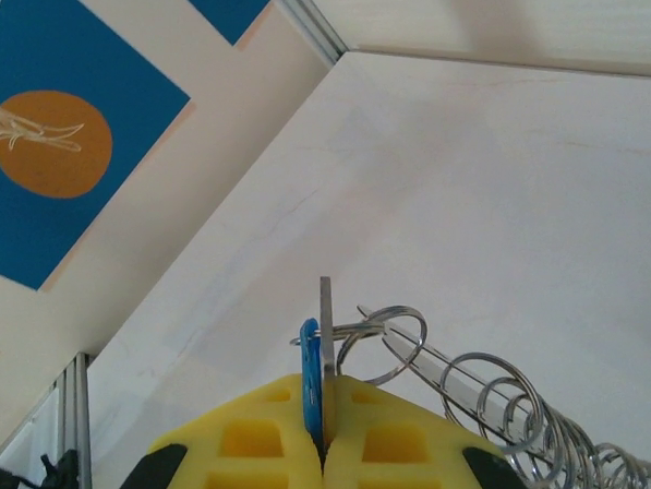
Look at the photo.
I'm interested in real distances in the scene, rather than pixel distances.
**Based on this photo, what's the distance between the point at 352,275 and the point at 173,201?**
That's roughly 43.9 centimeters.

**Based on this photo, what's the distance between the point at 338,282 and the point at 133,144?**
That's roughly 44.4 centimeters.

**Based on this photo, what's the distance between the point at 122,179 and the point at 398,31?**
That's roughly 48.4 centimeters.

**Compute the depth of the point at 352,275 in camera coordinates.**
It's 44.3 centimeters away.

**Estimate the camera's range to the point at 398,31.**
That's 58.6 centimeters.

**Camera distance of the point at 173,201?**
I'd estimate 75.0 centimeters.

